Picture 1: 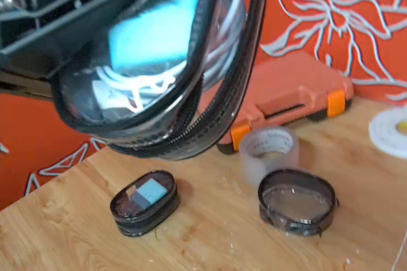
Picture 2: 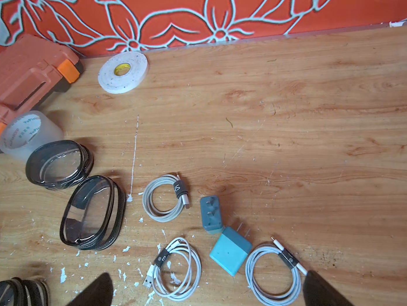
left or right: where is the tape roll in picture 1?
Right

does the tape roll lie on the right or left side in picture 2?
Left

